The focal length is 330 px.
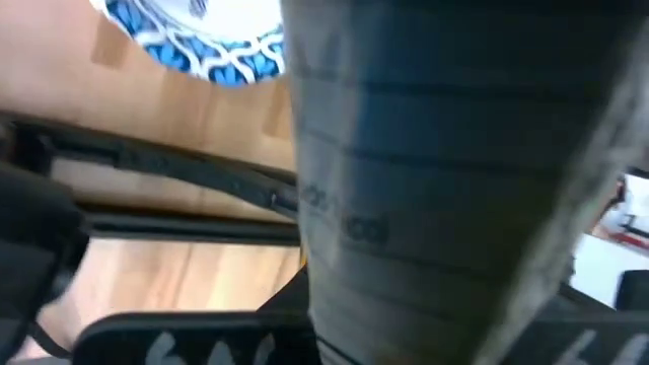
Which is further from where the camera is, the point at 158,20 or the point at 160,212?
the point at 160,212

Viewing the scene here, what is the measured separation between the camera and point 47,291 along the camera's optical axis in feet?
0.35

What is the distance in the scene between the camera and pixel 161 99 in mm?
236

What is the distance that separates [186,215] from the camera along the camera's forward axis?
0.906 feet

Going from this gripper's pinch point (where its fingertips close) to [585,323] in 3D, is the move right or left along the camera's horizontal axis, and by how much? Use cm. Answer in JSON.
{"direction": "right", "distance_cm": 1.8}

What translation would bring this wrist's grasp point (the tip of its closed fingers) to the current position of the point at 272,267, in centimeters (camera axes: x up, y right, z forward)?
(-6.8, -6.9, 24.1)

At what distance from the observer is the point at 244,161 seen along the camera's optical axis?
0.962ft

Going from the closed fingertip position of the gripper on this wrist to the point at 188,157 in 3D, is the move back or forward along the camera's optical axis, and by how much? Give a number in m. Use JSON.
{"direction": "forward", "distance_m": 0.136}

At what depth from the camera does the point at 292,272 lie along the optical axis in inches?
14.47

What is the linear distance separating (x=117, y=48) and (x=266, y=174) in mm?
149

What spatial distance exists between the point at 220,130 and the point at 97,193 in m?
0.10

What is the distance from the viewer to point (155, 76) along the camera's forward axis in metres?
0.23

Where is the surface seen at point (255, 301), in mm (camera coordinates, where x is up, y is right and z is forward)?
(-126, -78, 355)

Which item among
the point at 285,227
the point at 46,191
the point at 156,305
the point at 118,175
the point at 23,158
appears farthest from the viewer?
the point at 285,227

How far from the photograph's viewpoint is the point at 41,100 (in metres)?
0.20

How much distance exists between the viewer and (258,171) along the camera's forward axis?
0.995 ft

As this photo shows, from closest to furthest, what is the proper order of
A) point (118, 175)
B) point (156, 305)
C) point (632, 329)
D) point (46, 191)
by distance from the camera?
point (632, 329), point (46, 191), point (118, 175), point (156, 305)

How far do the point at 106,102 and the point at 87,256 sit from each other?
4.42 inches

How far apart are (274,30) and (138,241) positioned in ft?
0.64

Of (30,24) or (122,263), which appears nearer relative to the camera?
(30,24)

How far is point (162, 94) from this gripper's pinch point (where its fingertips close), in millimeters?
199

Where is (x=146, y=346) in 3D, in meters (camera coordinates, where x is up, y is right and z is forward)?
(-0.018, -0.020, 0.036)

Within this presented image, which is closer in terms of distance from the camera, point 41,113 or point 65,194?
point 65,194

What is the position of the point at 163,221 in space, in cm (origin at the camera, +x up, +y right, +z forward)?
(-2.8, -12.9, 25.9)

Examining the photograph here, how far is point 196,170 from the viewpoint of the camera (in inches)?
9.83

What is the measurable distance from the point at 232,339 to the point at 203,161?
0.777ft

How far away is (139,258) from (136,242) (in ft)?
0.05
